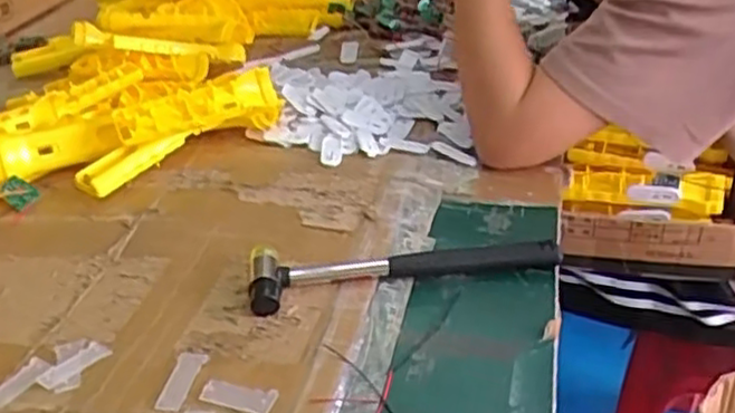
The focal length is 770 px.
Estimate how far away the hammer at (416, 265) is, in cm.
59.3
